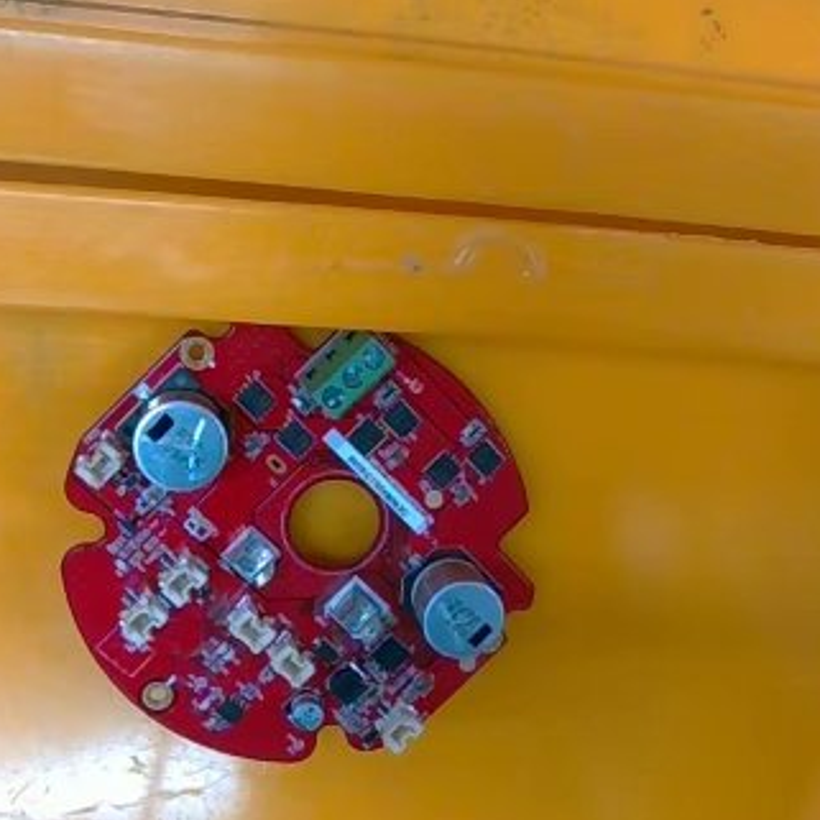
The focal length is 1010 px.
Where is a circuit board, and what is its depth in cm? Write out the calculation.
Pixel: (197, 588)
Edge pixels: (286, 761), (309, 350)
Size in pixels = sqrt((309 - 286)**2 + (761 - 350)**2) = 412 px
Real size ~ 8.6 cm
Distance = focal length * real size / size in pixels = 1010 * 8.6 / 412 = 21.1 cm
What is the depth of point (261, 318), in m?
0.127
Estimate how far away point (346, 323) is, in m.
0.128
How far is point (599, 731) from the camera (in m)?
0.237
